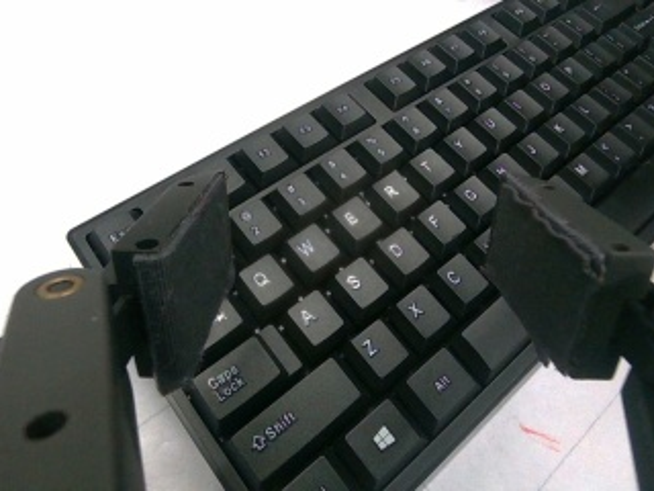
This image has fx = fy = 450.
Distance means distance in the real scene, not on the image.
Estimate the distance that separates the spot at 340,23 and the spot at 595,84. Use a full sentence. The actual distance between the spot at 340,23 and the spot at 595,84 is close to 12.9 centimeters.
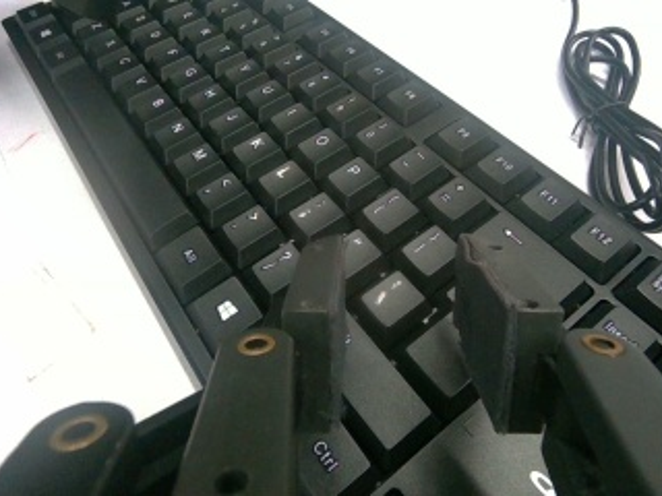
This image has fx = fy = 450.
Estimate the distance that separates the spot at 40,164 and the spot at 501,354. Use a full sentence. The actual distance between the spot at 40,164 and the spot at 501,354 is close to 20.5 centimeters.
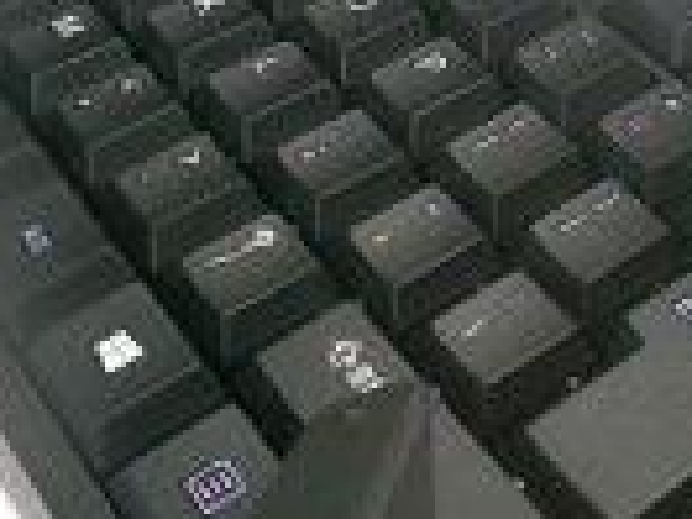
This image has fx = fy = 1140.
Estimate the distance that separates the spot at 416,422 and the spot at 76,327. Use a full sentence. The actual distance between the spot at 416,422 and the spot at 76,327 is close to 6.8 centimeters.
